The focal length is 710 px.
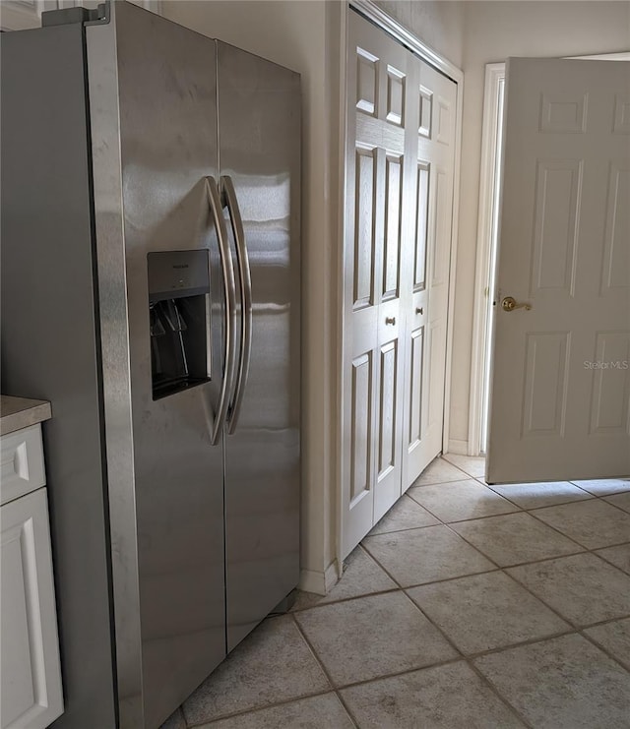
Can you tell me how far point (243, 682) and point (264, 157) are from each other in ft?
5.10

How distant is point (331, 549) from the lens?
2680mm

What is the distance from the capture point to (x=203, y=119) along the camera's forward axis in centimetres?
176

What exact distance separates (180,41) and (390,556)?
6.89 ft

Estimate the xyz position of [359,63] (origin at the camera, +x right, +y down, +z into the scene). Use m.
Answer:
(0.16, -1.07, 2.53)

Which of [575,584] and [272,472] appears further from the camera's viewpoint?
[575,584]

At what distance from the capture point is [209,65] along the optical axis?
5.82ft

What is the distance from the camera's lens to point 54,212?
5.25 feet

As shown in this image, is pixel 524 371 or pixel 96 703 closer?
pixel 96 703

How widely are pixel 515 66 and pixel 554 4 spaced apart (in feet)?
1.81

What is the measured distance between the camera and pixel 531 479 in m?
3.76

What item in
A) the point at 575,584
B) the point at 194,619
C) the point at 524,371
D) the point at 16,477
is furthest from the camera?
the point at 524,371

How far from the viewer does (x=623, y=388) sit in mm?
3732

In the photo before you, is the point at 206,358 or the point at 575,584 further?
the point at 575,584

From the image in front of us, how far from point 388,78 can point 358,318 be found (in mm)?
967

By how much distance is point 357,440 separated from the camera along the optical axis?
9.26 ft

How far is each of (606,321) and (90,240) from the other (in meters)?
2.88

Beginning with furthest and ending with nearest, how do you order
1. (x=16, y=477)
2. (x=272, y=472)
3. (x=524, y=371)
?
(x=524, y=371)
(x=272, y=472)
(x=16, y=477)

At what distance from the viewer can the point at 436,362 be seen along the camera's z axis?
12.8 feet

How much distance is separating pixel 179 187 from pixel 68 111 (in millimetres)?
289

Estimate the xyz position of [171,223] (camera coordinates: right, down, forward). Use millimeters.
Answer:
(-336, -330, 1669)

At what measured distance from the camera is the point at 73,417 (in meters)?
1.68

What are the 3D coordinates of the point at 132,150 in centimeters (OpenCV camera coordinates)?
(-39, -46, 154)
